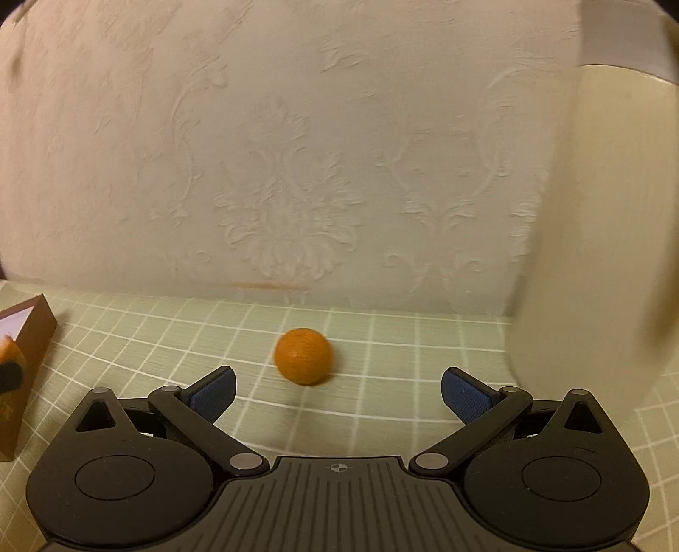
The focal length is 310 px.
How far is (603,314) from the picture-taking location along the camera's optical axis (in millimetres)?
118

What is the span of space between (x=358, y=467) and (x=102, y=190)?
39.2cm

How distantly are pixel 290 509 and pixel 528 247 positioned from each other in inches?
10.64

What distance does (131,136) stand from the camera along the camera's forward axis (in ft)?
0.801

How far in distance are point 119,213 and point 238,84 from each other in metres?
0.209

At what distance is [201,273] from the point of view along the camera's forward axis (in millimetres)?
320

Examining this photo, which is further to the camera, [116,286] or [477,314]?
[116,286]

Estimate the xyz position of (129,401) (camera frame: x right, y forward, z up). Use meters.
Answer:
(-0.064, 0.079, -0.034)

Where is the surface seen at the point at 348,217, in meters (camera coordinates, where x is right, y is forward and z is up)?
(0.010, 0.259, 0.063)

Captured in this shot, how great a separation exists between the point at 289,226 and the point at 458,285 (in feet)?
0.525

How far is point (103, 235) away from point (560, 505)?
17.86 inches

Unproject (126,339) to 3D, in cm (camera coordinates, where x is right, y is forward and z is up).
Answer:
(-20.6, 26.1, -4.6)

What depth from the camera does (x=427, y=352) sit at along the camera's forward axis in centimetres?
23.3

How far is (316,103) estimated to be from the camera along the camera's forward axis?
0.211 meters

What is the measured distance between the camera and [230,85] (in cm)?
20.9

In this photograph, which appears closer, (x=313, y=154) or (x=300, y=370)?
(x=300, y=370)

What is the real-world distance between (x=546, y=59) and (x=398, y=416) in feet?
0.928

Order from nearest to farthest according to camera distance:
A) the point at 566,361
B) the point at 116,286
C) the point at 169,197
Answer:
the point at 566,361 < the point at 169,197 < the point at 116,286

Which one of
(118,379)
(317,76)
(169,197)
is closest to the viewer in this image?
(317,76)

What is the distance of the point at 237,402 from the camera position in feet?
0.670

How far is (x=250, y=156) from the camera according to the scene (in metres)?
0.243

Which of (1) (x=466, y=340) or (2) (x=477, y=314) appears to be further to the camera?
(2) (x=477, y=314)

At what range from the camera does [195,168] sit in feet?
0.841
